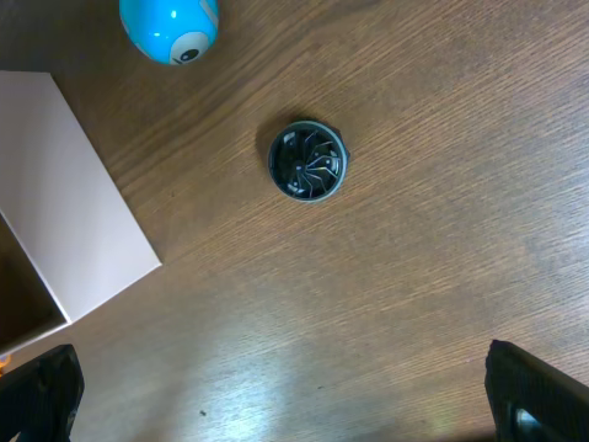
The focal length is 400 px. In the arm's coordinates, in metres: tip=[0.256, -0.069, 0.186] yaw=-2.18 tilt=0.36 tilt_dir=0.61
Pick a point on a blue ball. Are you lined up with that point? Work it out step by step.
Blue ball: pixel (169, 25)
Going straight down, the gripper lands at: (370, 190)
Offset right in the image ≈ -0.117 m
Offset up in the image ≈ 0.099 m
Image right, in the arm's axes = (cos(yaw), sin(yaw)) = (cos(-2.18), sin(-2.18)) = (-0.572, -0.820)
Image up, in the arm's axes = (-sin(yaw), cos(yaw)) = (0.820, -0.572)
Move = offset right · image right + offset up · image up = -0.117 · (-0.572, -0.820) + 0.099 · (0.820, -0.572) = (0.148, 0.039) m
Target = tip + move = (0.256, -0.069) + (0.148, 0.039) = (0.404, -0.030) m
Length of the move = √(0.148² + 0.039²) = 0.153 m
Lined up (within 0.02 m)? 0.153 ≥ 0.02, so no
